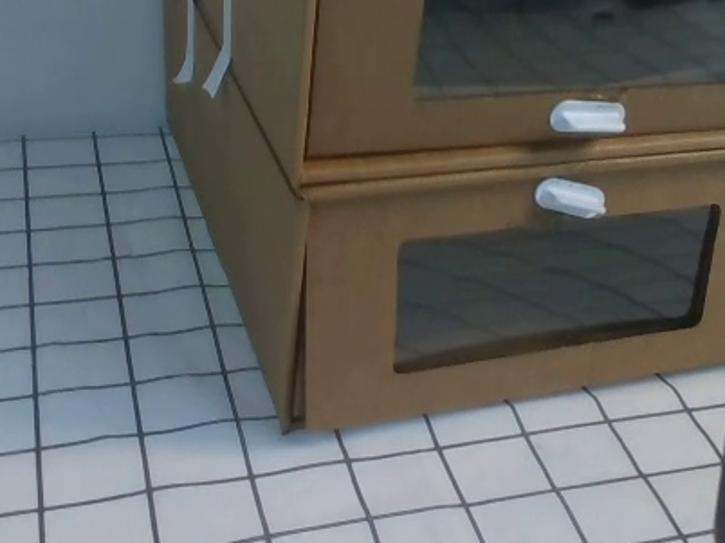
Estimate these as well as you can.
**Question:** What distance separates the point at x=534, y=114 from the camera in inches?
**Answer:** 19.7

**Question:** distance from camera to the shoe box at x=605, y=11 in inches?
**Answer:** 19.0

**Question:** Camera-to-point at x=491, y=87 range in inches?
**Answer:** 19.1

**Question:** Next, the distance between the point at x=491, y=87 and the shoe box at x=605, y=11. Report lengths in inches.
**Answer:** 2.4

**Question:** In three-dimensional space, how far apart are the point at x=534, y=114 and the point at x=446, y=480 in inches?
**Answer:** 7.2

